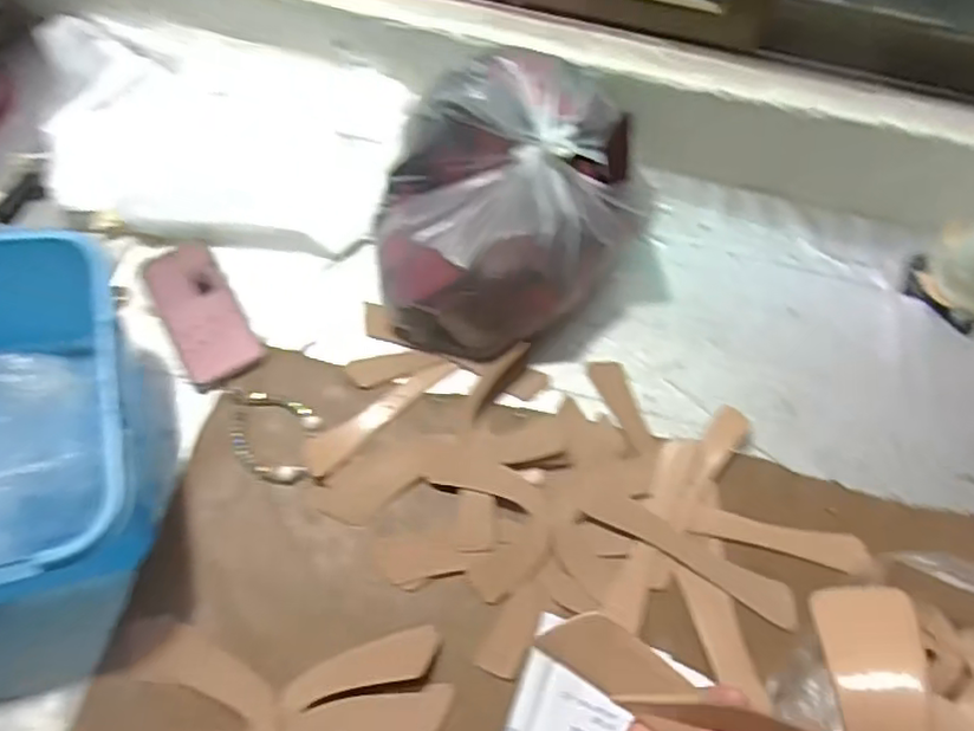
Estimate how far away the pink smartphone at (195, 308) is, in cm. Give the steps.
Edge pixels: (168, 251), (233, 377)
True size across the line of sight ≈ 13.7 cm
Size in the image = √((233 - 168)² + (377 - 251)²) = 142 px
Focal length ≈ 740 px
Distance = focal length × true size / size in the image = 740 × 13.7 / 142 = 71.4 cm
